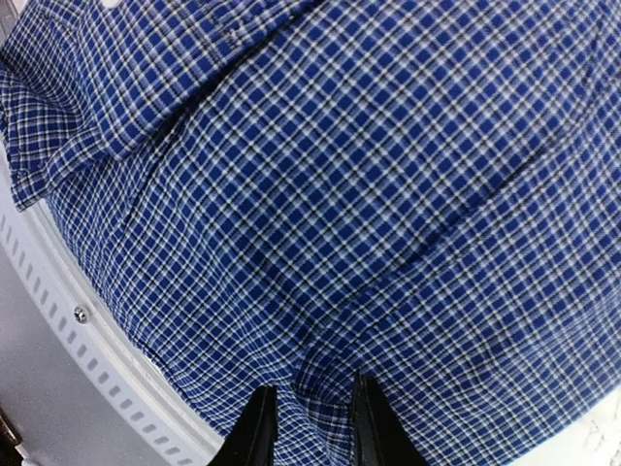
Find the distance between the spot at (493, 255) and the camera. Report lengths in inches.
Its depth is about 4 in.
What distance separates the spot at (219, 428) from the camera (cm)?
I'd estimate 15 cm.
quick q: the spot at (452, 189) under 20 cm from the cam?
Yep.
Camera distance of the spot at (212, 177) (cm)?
10 cm from the camera.
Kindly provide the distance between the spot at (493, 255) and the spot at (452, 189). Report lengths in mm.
About 25 mm apart.
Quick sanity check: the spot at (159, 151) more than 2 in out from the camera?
Yep.
